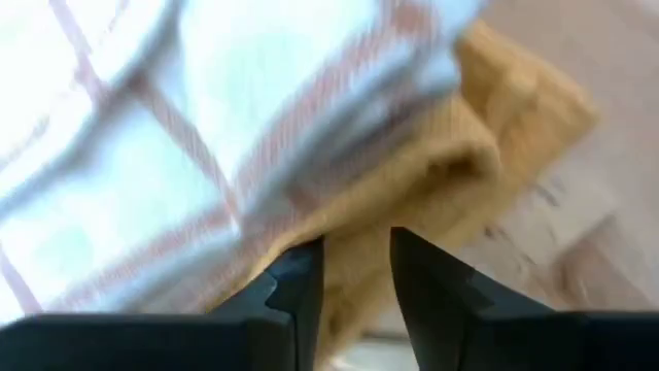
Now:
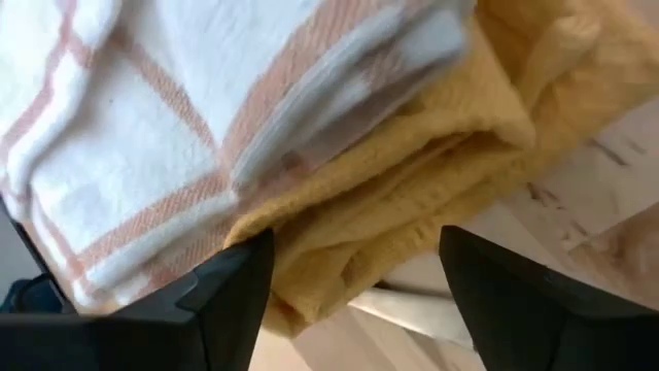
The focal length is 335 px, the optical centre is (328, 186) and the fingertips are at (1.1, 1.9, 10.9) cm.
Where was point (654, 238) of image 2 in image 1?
[587, 266]
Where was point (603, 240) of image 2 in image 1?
[549, 271]
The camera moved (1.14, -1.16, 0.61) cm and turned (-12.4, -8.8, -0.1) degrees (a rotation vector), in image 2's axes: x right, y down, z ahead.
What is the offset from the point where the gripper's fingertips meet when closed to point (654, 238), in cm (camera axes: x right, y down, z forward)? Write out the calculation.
Same point in image 1: (587, 266)
Lens distortion: small
Corrected for the turn = (587, 266) rotated by (12.4, 8.8, 0.1) degrees = (671, 199)
Parallax in y = 199 − 238 = -39 px
Pixels from centre = 199 − 186 = 13 px
Depth = (focal length × move down − pixels from centre × move ahead) ÷ parallax = (335 × (-1.16) − 13 × 0.61) ÷ (-39) = (-388.6 − 7.93) ÷ (-39) = -396.53 ÷ (-39) = 10.2 cm
Right of the camera = (x − centre x) × depth ÷ focal length = (654 − 328) × 10.2 ÷ 335 = 9.9 cm
Down from the camera = (y − centre y) × depth ÷ focal length = (238 − 186) × 10.2 ÷ 335 = 1.6 cm
Offset = (right, down, depth) − fingertips = (9.9, 1.6, 10.2) − (1.1, 1.9, 10.9) = (8.8, -0.3, -0.7) cm
Between the fingers? no
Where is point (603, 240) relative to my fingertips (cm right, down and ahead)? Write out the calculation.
Same point in image 1: (549, 271)
Lens distortion: small
Corrected for the turn = (549, 271) rotated by (12.4, 8.8, 0.1) degrees = (622, 203)
Parallax in y = 203 − 240 = -37 px
Pixels from centre = 203 − 186 = 17 px
Depth = (focal length × move down − pixels from centre × move ahead) ÷ parallax = (335 × (-1.16) − 17 × 0.61) ÷ (-37) = (-388.6 − 10.37) ÷ (-37) = -398.97 ÷ (-37) = 10.8 cm
Right of the camera = (x − centre x) × depth ÷ focal length = (603 − 328) × 10.8 ÷ 335 = 8.9 cm
Down from the camera = (y − centre y) × depth ÷ focal length = (240 − 186) × 10.8 ÷ 335 = 1.7 cm
Offset = (right, down, depth) − fingertips = (8.9, 1.7, 10.8) − (1.1, 1.9, 10.9) = (7.8, -0.2, -0.1) cm
Between the fingers? no
